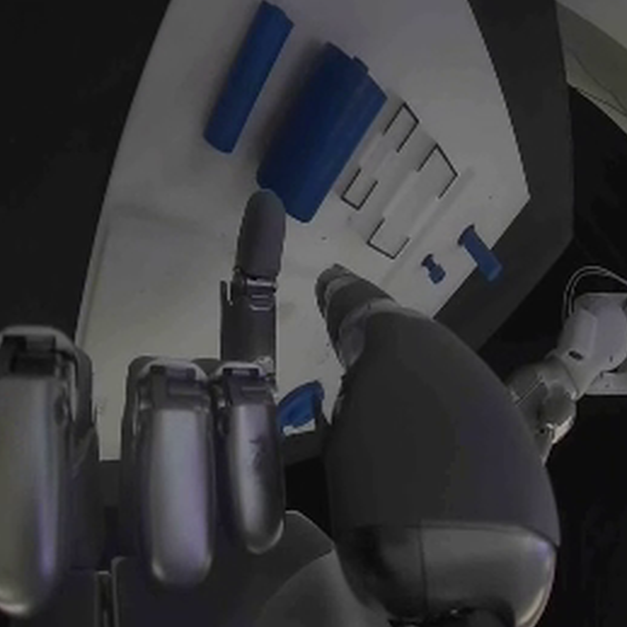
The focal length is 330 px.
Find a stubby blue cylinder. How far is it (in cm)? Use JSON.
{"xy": [332, 112], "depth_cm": 12.3}
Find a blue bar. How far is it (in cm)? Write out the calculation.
Position in the image: (272, 25)
Endpoints: (215, 145), (279, 7)
Size in pixels = sqrt((279 - 215)^2 + (145 - 7)^2) = 152 px
Physical size ≈ 5.2 cm
Depth = focal length * physical size / size in pixels = 330 * 5.2 / 152 = 11.3 cm
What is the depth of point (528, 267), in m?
0.471
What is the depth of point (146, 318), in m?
0.187
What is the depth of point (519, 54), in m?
0.169
